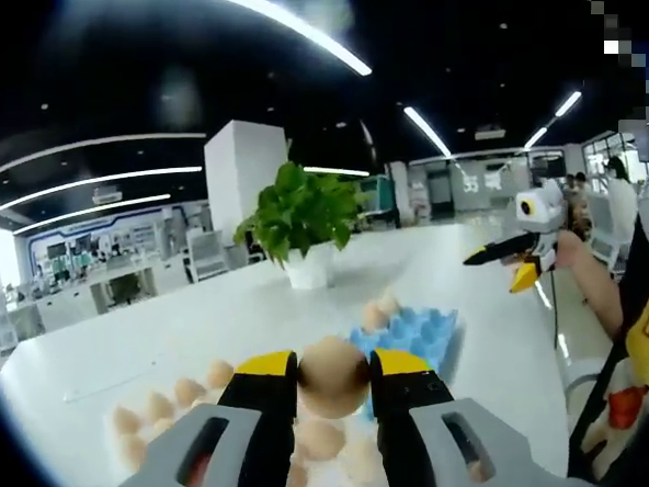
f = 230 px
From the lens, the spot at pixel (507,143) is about 3970 mm away.
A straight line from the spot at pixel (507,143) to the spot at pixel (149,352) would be 6595 mm long.
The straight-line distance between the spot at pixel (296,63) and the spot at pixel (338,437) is 3222 mm.
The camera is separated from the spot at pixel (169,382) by 261 mm.
